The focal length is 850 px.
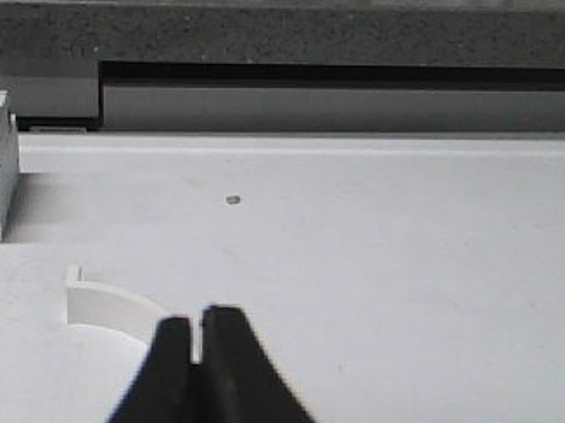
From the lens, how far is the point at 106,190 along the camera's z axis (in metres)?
0.511

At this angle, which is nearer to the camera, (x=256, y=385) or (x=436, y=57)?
(x=256, y=385)

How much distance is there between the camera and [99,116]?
22.99 inches

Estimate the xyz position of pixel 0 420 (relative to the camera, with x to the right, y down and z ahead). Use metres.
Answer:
(-0.115, 0.086, 0.347)

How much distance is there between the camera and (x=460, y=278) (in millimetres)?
462

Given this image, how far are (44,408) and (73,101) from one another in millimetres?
272

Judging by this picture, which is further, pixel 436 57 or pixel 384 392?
pixel 436 57

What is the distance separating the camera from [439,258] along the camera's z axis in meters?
0.478

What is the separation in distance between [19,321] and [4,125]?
0.116m

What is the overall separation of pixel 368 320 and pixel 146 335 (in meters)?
0.109

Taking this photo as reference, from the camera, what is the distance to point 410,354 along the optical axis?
406 millimetres

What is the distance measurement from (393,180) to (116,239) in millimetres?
184

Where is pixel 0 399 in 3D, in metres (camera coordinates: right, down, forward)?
(-0.119, 0.079, 0.357)

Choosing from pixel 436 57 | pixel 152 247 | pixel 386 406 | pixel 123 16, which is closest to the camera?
pixel 386 406

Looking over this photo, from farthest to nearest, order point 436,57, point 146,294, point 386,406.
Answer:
point 436,57 → point 146,294 → point 386,406

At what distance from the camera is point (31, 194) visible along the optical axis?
500 millimetres

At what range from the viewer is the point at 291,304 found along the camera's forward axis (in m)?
0.430

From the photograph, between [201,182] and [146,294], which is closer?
[146,294]

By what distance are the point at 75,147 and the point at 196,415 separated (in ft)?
1.584

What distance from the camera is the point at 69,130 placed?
578 mm

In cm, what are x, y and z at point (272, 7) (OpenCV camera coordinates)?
(-0.6, -12.9, 53.4)

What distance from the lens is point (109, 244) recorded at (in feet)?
1.513

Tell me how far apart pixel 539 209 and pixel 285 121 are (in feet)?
0.578
